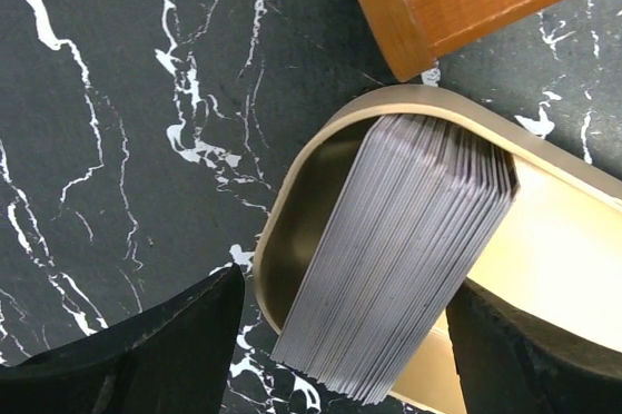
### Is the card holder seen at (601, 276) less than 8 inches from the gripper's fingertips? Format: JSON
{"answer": true}

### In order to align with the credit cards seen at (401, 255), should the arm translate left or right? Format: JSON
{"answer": "right"}

